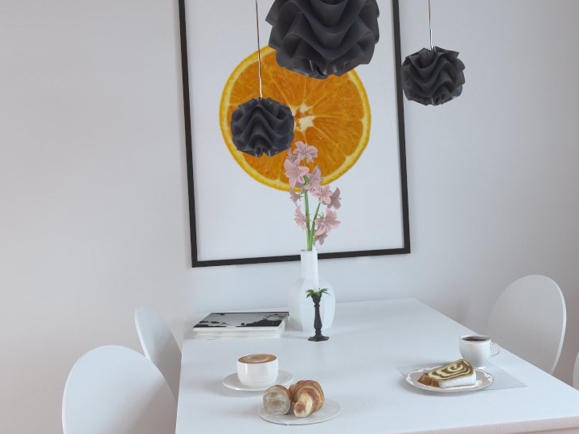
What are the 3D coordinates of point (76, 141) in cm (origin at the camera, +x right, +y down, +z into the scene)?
(-74, -27, 248)

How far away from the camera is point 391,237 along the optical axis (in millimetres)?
2634

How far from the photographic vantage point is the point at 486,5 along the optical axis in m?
2.64

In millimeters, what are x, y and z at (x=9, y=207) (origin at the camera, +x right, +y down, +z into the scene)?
(-970, -32, 2462)

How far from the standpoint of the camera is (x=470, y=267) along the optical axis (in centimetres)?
269

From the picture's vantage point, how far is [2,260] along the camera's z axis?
97.2 inches

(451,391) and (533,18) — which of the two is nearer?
(451,391)

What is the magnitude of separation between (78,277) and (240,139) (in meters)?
1.00

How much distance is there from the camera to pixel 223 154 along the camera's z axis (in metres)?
2.54

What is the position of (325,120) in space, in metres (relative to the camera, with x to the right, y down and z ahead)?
(0.13, -0.35, 2.58)

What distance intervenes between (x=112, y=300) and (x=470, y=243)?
1325 millimetres

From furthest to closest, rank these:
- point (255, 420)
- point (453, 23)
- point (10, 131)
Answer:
point (453, 23)
point (10, 131)
point (255, 420)

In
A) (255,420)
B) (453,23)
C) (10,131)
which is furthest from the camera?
(453,23)

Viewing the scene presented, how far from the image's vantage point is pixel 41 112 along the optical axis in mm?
2456

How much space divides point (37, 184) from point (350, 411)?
59.4 inches

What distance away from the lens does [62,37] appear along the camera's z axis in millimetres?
2450

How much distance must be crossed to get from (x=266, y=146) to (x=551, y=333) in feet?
3.63

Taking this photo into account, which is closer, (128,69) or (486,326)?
(128,69)

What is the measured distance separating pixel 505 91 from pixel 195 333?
1464 millimetres

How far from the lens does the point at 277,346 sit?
6.58 ft

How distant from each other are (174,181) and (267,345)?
786 mm

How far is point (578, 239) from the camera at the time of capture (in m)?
2.74

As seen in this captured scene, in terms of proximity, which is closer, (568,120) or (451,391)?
(451,391)
